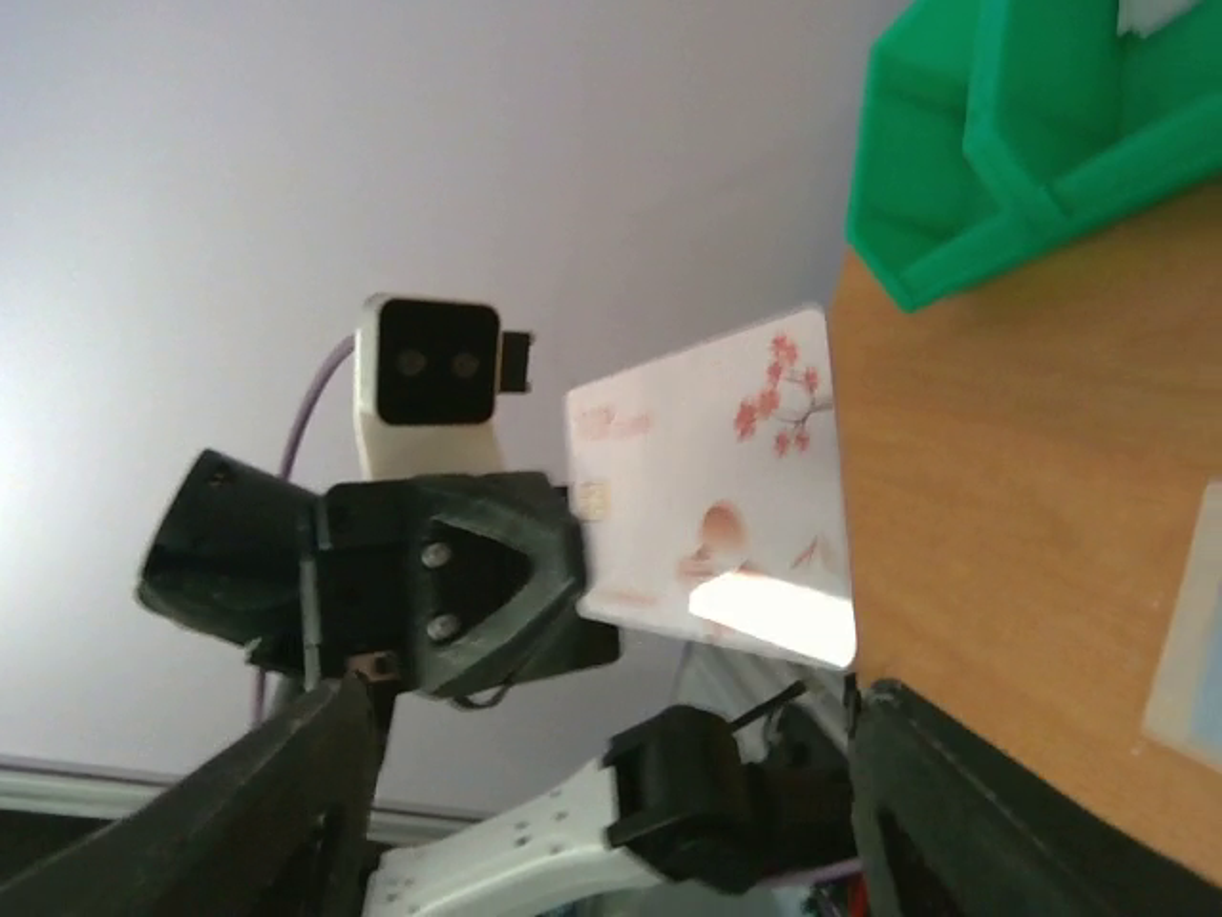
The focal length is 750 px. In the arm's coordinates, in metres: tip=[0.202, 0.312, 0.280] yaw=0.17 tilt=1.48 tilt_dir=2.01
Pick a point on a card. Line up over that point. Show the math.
Card: at (716, 488)
Going straight down, the gripper lands: right of the image
Gap right in the image: about 0.002 m
Gap up in the image: about 0.046 m
Image right, in the arm's axes = (cos(yaw), sin(yaw)) = (cos(0.17), sin(0.17)) = (0.986, 0.169)
Image up, in the arm's axes = (-sin(yaw), cos(yaw)) = (-0.169, 0.986)
Move = gap right * image right + gap up * image up = 0.002 * (0.986, 0.169) + 0.046 * (-0.169, 0.986) = (-0.006, 0.046) m
New position = tip + move = (0.202, 0.312) + (-0.006, 0.046) = (0.196, 0.358) m
Length of the move = sqrt((-0.006)^2 + 0.046^2) = 0.046 m
Already lined up (within 0.02 m)? 0.046 >= 0.02, so no
